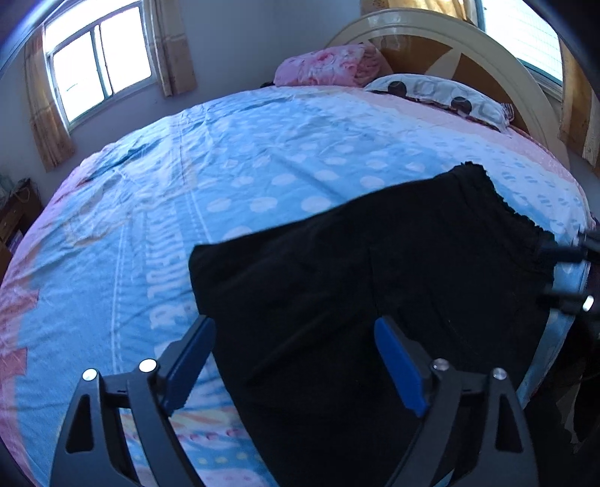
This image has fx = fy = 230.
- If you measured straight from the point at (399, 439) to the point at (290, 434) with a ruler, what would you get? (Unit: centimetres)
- Approx. 5.9 centimetres
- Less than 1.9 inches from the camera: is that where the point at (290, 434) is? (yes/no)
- No
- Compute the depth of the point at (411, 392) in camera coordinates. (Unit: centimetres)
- Approx. 6.3 centimetres
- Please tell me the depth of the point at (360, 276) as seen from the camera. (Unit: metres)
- Approx. 0.139 metres
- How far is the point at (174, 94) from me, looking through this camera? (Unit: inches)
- Approx. 55.0 inches
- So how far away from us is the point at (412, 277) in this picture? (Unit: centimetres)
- Approx. 13.7 centimetres
